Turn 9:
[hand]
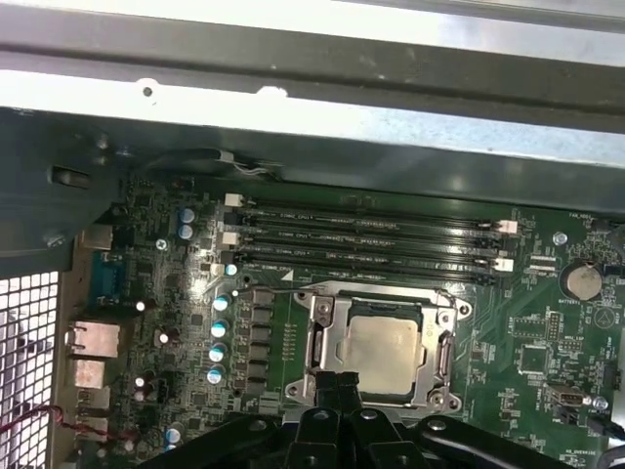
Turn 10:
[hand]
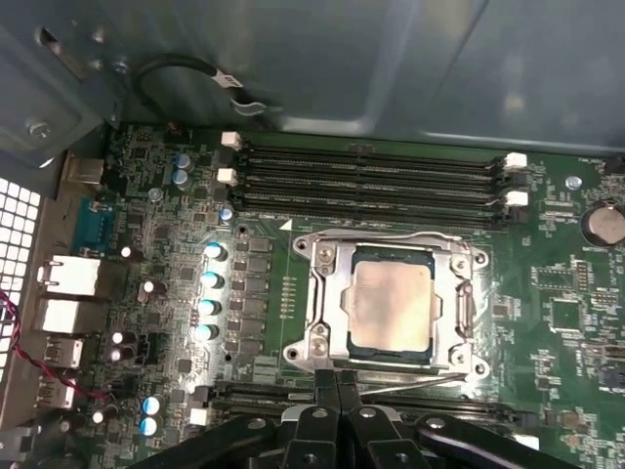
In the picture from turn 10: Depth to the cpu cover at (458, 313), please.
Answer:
192 mm.
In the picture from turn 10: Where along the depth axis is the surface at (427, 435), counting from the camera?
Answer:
104 mm.
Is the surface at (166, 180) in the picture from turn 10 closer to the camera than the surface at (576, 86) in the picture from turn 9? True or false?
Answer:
False.
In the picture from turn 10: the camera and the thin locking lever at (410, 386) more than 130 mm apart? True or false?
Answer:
True.
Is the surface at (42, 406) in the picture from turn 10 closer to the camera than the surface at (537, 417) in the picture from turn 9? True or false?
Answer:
True.
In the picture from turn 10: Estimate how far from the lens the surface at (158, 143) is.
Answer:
216 mm.
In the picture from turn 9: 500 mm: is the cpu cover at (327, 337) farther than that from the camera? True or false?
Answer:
False.
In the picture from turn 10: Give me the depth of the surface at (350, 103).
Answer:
191 mm.
